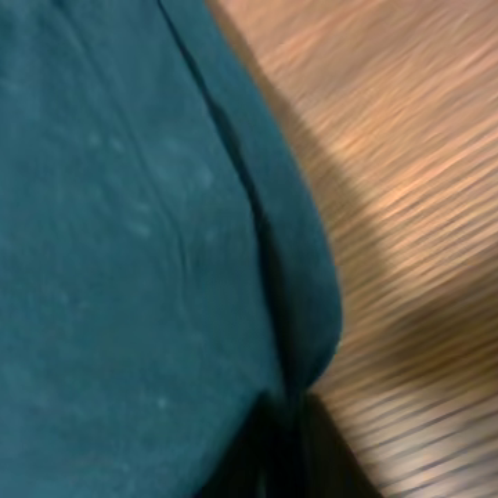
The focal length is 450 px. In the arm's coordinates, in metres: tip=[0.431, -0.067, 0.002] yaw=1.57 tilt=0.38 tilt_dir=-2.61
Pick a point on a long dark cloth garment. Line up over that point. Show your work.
Long dark cloth garment: pixel (94, 296)
Spot straight below the gripper: (293, 394)
Error right in the picture ≈ -0.052 m
Error up in the picture ≈ 0.020 m
Picture right, in the arm's axes = (cos(yaw), sin(yaw)) = (cos(1.57), sin(1.57)) = (0.001, 1.000)
Picture up, in the arm's axes = (-sin(yaw), cos(yaw)) = (-1.000, 0.001)
Move = error right * picture right + error up * picture up = -0.052 * (0.001, 1.000) + 0.020 * (-1.000, 0.001) = (-0.020, -0.052) m
New position = tip + move = (0.431, -0.067) + (-0.020, -0.052) = (0.411, -0.119) m
Distance to move = sqrt((-0.020)^2 + (-0.052)^2) = 0.056 m
Lined up to begin with (within 0.02 m)? 0.056 >= 0.02, so no
